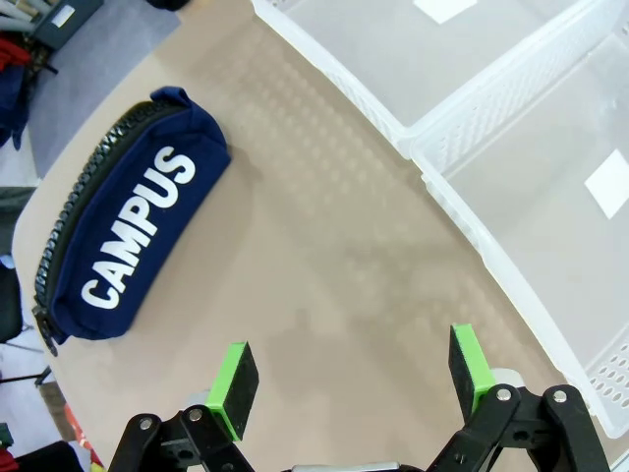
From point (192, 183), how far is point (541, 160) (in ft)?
0.889

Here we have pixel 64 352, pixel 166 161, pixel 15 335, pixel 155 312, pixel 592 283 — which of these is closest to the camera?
pixel 592 283

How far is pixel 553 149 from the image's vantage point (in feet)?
0.722

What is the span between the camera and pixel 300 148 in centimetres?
27.0

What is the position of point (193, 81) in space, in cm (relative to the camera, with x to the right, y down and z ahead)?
(-11.7, -15.4, 30.4)

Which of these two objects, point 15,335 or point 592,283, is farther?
point 15,335

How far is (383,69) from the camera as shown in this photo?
0.842 ft

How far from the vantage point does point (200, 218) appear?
0.936 ft

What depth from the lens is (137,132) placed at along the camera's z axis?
8.24 inches

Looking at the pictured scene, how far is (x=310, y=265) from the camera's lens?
25.8 centimetres

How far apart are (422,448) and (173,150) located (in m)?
0.293

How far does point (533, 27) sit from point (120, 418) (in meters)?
0.534

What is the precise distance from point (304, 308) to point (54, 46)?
2745 millimetres

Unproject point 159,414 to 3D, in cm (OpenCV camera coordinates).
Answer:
(-14.2, 15.8, 27.8)

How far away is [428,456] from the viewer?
0.222 m

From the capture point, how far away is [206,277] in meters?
0.278

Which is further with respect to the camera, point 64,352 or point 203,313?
point 64,352

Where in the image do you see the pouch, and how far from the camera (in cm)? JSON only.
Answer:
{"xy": [123, 241], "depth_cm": 26.3}
